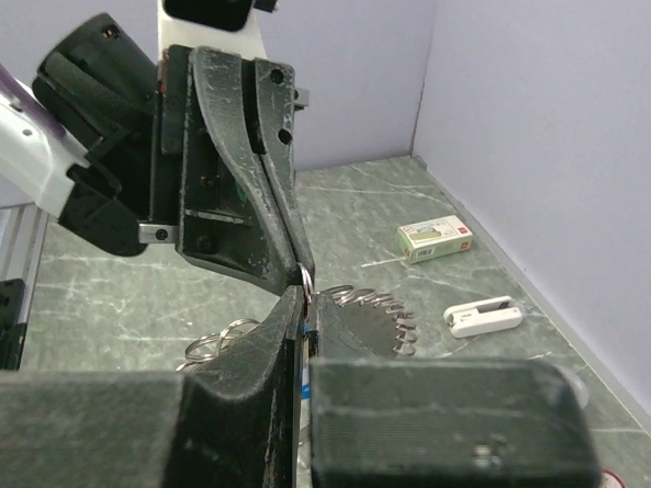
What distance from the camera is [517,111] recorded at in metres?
0.640

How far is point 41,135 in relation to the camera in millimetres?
290

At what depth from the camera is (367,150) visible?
92.7cm

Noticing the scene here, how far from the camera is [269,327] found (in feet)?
0.341

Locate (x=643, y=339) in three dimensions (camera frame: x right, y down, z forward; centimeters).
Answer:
(39.2, 11.8, 52.3)

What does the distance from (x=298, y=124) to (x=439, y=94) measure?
276 mm

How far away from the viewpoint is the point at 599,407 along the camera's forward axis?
20.67 inches

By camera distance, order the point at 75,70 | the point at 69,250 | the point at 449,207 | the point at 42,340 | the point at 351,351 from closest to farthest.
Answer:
1. the point at 351,351
2. the point at 75,70
3. the point at 42,340
4. the point at 69,250
5. the point at 449,207

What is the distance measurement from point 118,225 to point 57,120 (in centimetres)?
7.8

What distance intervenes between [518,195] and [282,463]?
697 mm

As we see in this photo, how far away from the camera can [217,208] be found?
0.688 feet

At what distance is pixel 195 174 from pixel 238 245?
4.4 centimetres

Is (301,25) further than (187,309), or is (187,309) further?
(301,25)

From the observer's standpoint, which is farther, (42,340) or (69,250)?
(69,250)

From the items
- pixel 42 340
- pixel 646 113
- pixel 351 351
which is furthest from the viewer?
pixel 42 340

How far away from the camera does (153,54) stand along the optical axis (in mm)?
671

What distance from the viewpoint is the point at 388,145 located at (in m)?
0.936

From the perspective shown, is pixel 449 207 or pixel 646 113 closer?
pixel 646 113

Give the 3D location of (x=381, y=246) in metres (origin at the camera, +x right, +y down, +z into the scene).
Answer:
(0.093, 0.004, 0.721)

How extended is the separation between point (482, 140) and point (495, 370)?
76.6 cm

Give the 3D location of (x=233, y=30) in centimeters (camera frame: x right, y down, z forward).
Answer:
(-4.8, -11.1, 22.3)

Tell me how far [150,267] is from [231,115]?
1.760ft

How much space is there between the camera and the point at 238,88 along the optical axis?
201 millimetres
